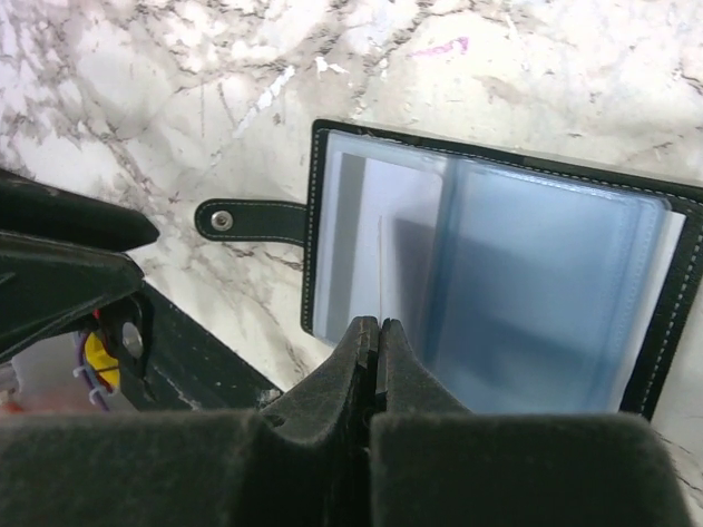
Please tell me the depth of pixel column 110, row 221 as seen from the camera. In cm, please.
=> It's roughly 19.1 centimetres from the lens.
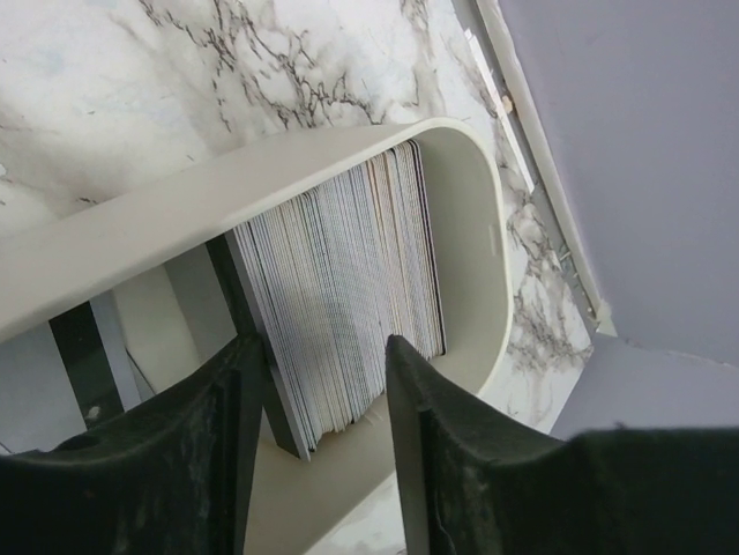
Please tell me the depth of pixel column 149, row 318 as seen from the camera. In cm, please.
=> It's roughly 17.0 centimetres from the lens.
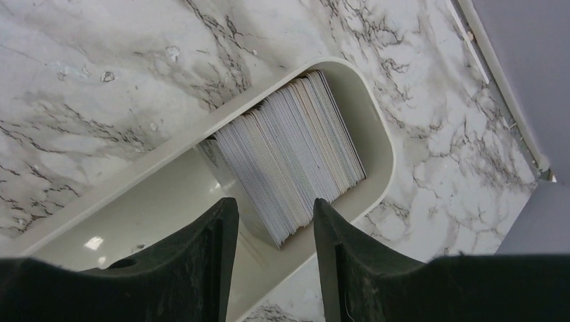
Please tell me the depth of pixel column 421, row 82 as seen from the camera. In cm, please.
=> It's roughly 31.2 centimetres from the lens.
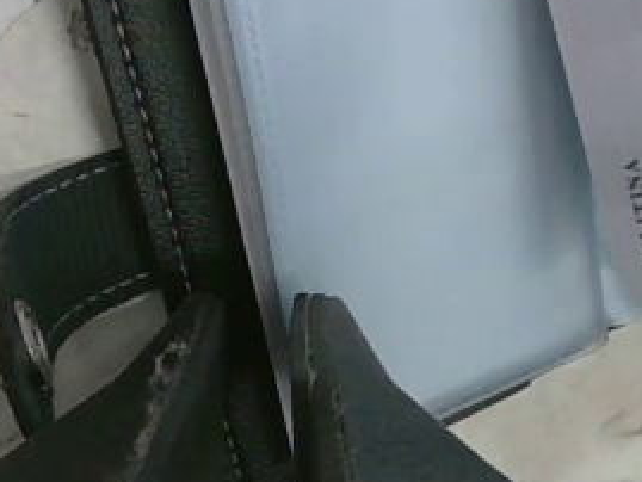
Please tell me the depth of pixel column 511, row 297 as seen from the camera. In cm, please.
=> It's roughly 17.0 centimetres from the lens.
